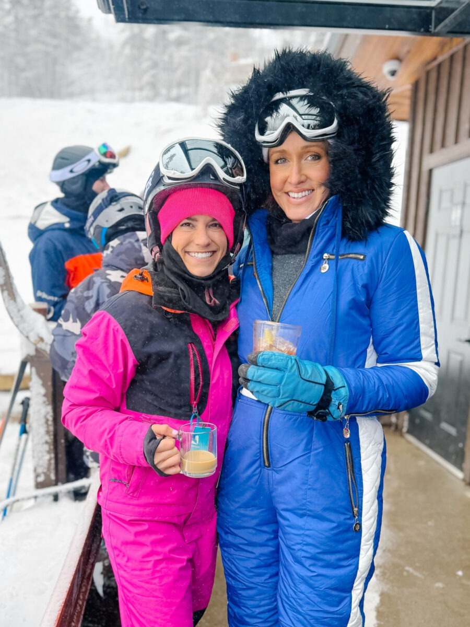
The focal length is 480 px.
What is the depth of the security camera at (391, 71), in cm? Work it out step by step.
Endpoints: (391, 59), (391, 80)
Physical size: about 23.4 cm
Size in the image = 80 - 59 = 21 px
Depth = focal length * physical size / size in the image = 480 * 23.4 / 21 = 534.9 cm
